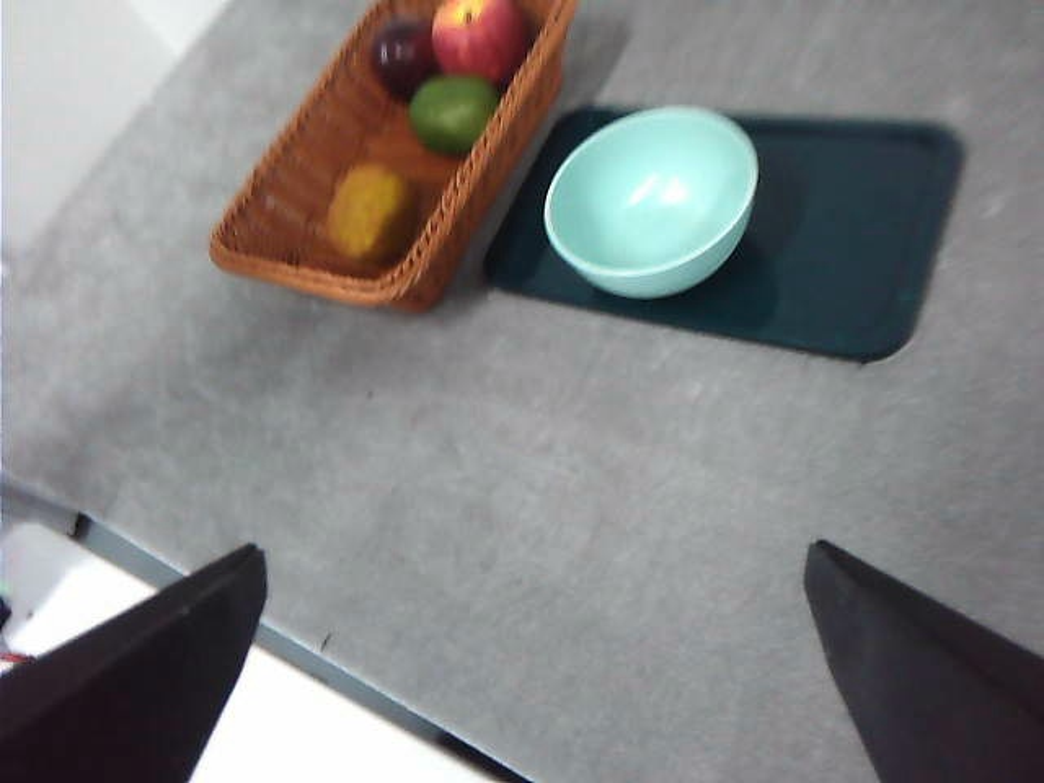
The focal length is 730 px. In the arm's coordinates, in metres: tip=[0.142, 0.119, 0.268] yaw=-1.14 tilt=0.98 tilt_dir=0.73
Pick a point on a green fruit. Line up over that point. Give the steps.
Green fruit: pixel (452, 111)
Spot straight below the gripper: (763, 737)
Gap right in the picture: about -0.141 m
Gap up in the picture: about 0.388 m
Picture right, in the arm's axes = (cos(yaw), sin(yaw)) = (cos(-1.14), sin(-1.14)) = (0.418, -0.909)
Picture up, in the arm's axes = (-sin(yaw), cos(yaw)) = (0.909, 0.418)
Move = gap right * picture right + gap up * picture up = -0.141 * (0.418, -0.909) + 0.388 * (0.909, 0.418) = (0.294, 0.290) m
New position = tip + move = (0.142, 0.119) + (0.294, 0.290) = (0.436, 0.409) m
Length of the move = sqrt(0.294^2 + 0.290^2) = 0.413 m
Lined up already (within 0.02 m)? 0.413 >= 0.02, so no
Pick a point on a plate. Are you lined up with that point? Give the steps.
Plate: pixel (850, 245)
Spot straight below the gripper: (763, 737)
Gap right in the picture: about 0.085 m
Gap up in the picture: about 0.247 m
Picture right, in the arm's axes = (cos(yaw), sin(yaw)) = (cos(-1.14), sin(-1.14)) = (0.418, -0.909)
Picture up, in the arm's axes = (-sin(yaw), cos(yaw)) = (0.909, 0.418)
Move = gap right * picture right + gap up * picture up = 0.085 * (0.418, -0.909) + 0.247 * (0.909, 0.418) = (0.260, 0.026) m
New position = tip + move = (0.142, 0.119) + (0.260, 0.026) = (0.402, 0.145) m
Length of the move = sqrt(0.260^2 + 0.026^2) = 0.261 m
Lined up (within 0.02 m)? 0.261 >= 0.02, so no
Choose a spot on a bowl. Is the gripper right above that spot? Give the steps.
Bowl: pixel (654, 199)
Spot straight below the gripper: (763, 737)
Gap right in the picture: about -0.018 m
Gap up in the picture: about 0.302 m
Picture right, in the arm's axes = (cos(yaw), sin(yaw)) = (cos(-1.14), sin(-1.14)) = (0.418, -0.909)
Picture up, in the arm's axes = (-sin(yaw), cos(yaw)) = (0.909, 0.418)
Move = gap right * picture right + gap up * picture up = -0.018 * (0.418, -0.909) + 0.302 * (0.909, 0.418) = (0.267, 0.143) m
New position = tip + move = (0.142, 0.119) + (0.267, 0.143) = (0.409, 0.262) m
Length of the move = sqrt(0.267^2 + 0.143^2) = 0.303 m
Lined up (within 0.02 m)? 0.303 >= 0.02, so no
